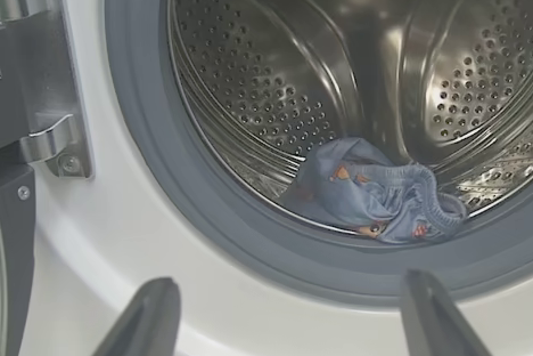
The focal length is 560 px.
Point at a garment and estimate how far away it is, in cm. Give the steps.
Location: (353, 192)
Opposite edges: (303, 165), (456, 231)
Apparent size = √((456 − 303)² + (231 − 165)²) = 167 px
Actual size ≈ 13.4 cm
Depth = focal length × actual size ÷ apparent size = 560 × 13.4 ÷ 167 = 44.9 cm
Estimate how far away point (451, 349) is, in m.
0.082
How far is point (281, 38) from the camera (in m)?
0.667
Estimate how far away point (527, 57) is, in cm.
66.6
